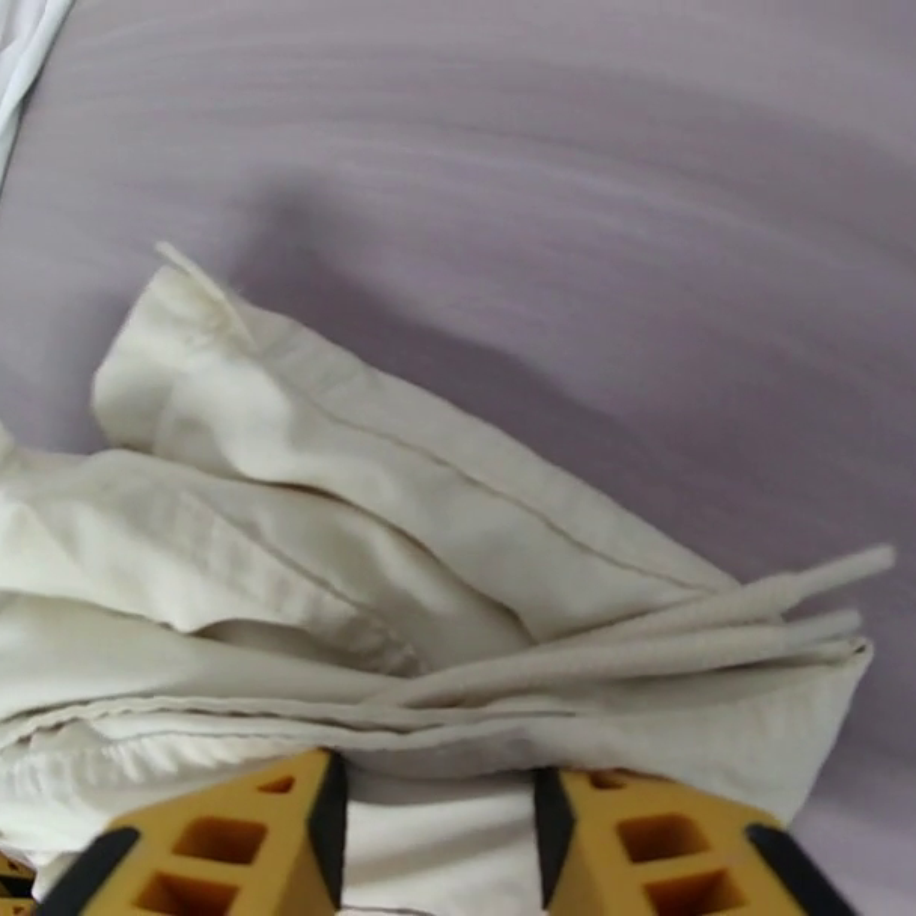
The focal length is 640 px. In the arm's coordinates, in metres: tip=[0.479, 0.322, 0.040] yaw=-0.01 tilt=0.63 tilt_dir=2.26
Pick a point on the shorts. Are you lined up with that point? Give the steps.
Shorts: at (305, 529)
Going straight down, the gripper lands at: (468, 779)
Offset right in the picture ≈ -0.025 m
Offset up in the picture ≈ 0.039 m
Picture right, in the arm's axes = (cos(yaw), sin(yaw)) = (cos(-0.01), sin(-0.01)) = (1.000, -0.010)
Picture up, in the arm's axes = (-sin(yaw), cos(yaw)) = (0.010, 1.000)
Move = offset right × picture right + offset up × picture up = -0.025 × (1.000, -0.010) + 0.039 × (0.010, 1.000) = (-0.025, 0.039) m
New position = tip + move = (0.479, 0.322) + (-0.025, 0.039) = (0.454, 0.361) m
Distance to move = √((-0.025)² + 0.039²) = 0.046 m
Lined up (within 0.02 m)? 0.046 ≥ 0.02, so no
